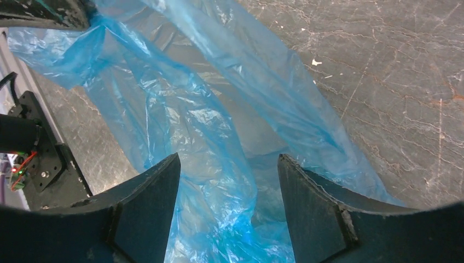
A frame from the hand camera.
Operator: Which direction and how far sideways to align the fingertips with the trash bag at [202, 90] (cm)?
Robot: left 3.6 centimetres
Operator: What's the approach-axis offset to the trash bag from the fingertips (cm)?
Robot: 15.9 centimetres
